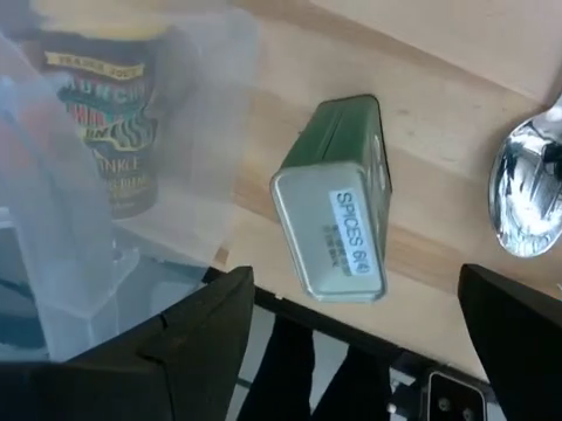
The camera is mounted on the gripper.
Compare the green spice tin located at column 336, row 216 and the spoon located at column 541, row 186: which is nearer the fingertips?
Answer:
The green spice tin
